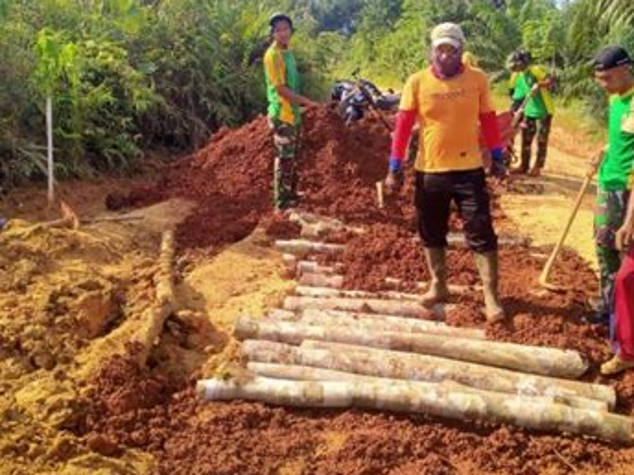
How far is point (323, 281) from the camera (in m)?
5.906
